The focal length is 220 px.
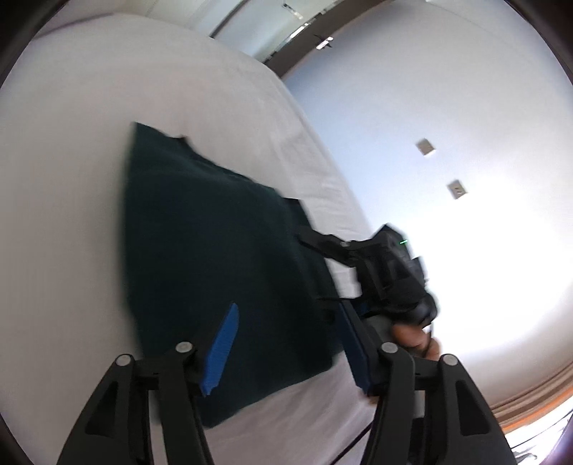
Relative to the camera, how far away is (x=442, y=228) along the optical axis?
1030mm

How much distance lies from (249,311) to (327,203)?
13.19 inches

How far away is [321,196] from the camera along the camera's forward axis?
474 mm

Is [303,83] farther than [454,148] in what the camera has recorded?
Yes

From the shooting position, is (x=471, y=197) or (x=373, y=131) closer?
(x=471, y=197)

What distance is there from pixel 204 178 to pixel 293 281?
16.2 cm

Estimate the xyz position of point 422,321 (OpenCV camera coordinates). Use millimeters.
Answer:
(152, 86, 206)

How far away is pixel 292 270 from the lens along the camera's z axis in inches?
10.64

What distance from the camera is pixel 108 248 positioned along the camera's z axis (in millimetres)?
148

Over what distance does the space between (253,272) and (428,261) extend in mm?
1210

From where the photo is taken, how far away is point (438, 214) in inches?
41.14

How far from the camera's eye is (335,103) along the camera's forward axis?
1.480m

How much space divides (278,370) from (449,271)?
1.231 m

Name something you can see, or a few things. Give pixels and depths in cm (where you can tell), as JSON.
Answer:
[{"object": "white bed", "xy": [72, 179]}, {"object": "dark green fleece garment", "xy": [215, 250], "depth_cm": 20.7}]

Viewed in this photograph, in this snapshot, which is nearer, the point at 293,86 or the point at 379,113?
the point at 379,113

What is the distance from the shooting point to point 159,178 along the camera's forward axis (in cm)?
19.3

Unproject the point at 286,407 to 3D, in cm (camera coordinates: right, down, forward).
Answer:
(-0.1, 17.0, 18.7)

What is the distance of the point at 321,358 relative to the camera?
9.56 inches
